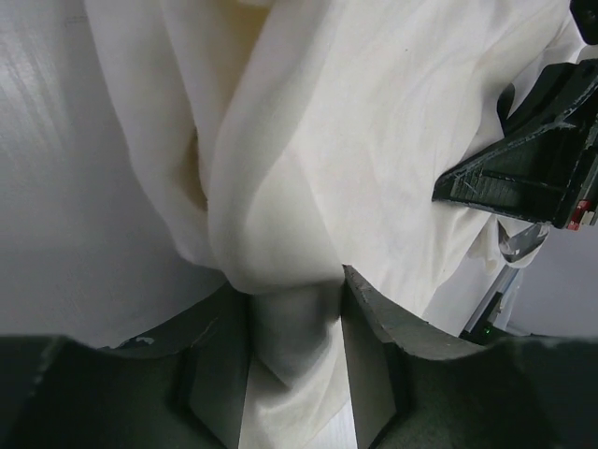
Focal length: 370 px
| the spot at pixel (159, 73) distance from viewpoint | 9.4 centimetres |
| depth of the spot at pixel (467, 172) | 23.7 centimetres |
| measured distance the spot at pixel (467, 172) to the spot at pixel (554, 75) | 8.8 centimetres |
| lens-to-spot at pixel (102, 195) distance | 9.8 centimetres |
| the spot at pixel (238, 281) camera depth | 10.8 centimetres |
